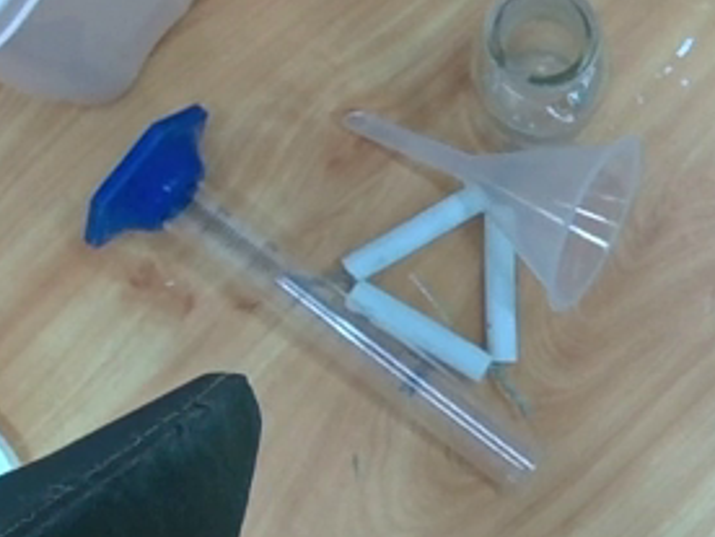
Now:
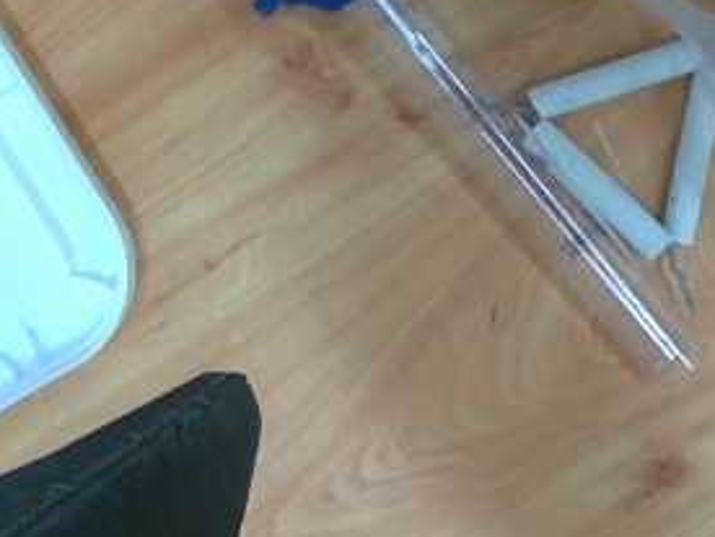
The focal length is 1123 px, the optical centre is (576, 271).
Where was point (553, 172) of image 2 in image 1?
[376, 325]
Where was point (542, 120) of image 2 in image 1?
[359, 282]
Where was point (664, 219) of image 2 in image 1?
[485, 343]
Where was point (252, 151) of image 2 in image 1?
[117, 365]
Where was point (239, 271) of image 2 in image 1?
hidden
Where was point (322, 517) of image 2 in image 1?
out of view
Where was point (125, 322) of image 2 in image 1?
out of view
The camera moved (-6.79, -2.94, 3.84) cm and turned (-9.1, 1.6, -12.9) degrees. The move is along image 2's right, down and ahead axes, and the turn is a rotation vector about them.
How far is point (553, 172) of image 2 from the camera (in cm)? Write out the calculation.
Match in image 1: (376, 325)
Lens distortion: small
Corrected for the turn = (376, 325) rotated by (9.1, -1.6, 12.9) degrees = (355, 97)
Disparity in x = 355 - 553 = -198 px
Pixels from centre = 355 - 576 = -221 px
Depth = (focal length * move right - pixels from centre * move ahead) / disparity = (1123 * (-6.79) - (-221) * 3.84) / (-198) = (-7625.17 - (-848.64)) / (-198) = -6776.53 / (-198) = 34.2 cm
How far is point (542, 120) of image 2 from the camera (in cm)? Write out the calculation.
Match in image 1: (359, 282)
Lens distortion: small
Corrected for the turn = (359, 282) rotated by (9.1, -1.6, 12.9) degrees = (346, 50)
Disparity in x = 346 - 542 = -196 px
Pixels from centre = 346 - 576 = -230 px
Depth = (focal length * move right - pixels from centre * move ahead) / disparity = (1123 * (-6.79) - (-230) * 3.84) / (-196) = (-7625.17 - (-883.2)) / (-196) = -6741.97 / (-196) = 34.4 cm
